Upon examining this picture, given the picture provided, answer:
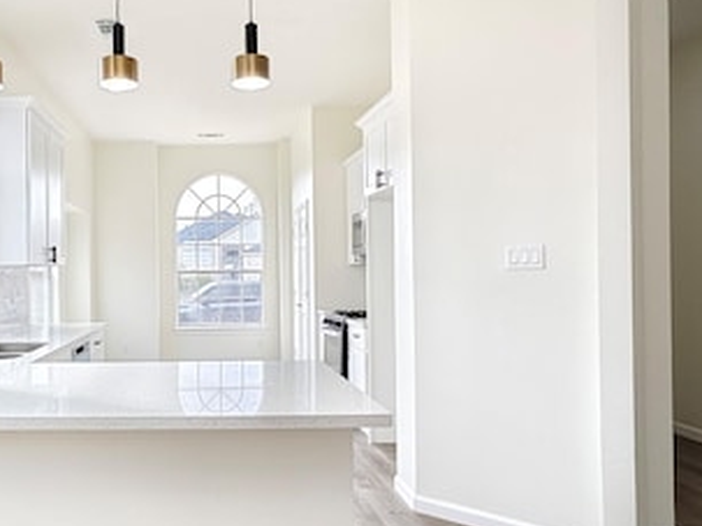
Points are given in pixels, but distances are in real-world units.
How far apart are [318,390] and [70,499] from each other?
83 centimetres

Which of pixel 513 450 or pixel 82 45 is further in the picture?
pixel 82 45

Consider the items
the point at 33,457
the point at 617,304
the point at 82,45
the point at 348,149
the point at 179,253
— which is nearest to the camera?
the point at 33,457

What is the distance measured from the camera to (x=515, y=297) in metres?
3.26

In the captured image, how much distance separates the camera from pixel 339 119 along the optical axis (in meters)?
6.40

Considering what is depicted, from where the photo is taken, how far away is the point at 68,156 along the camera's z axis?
596 centimetres

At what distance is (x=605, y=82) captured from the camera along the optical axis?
3.03 metres

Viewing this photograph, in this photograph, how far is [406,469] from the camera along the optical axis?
3633 millimetres

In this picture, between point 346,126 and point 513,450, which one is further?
point 346,126

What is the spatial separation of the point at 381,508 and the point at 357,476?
21.4 inches

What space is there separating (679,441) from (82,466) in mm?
4622

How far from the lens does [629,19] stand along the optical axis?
9.88 feet

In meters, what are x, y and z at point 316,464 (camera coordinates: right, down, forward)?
(-0.12, 0.61, 1.98)

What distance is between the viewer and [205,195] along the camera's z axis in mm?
7997

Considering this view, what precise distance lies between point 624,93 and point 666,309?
95cm

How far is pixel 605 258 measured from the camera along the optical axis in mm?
3014

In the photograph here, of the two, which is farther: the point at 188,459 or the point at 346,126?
the point at 346,126

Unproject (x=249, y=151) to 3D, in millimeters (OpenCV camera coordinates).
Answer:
(-1320, -1391, 8065)

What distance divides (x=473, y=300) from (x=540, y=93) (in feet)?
3.24

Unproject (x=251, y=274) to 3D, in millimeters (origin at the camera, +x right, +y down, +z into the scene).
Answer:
(-1303, 151, 8130)

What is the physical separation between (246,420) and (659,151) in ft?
7.87

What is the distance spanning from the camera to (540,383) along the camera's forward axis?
3194 millimetres

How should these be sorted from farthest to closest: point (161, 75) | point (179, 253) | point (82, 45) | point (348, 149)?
point (179, 253) > point (348, 149) > point (161, 75) > point (82, 45)
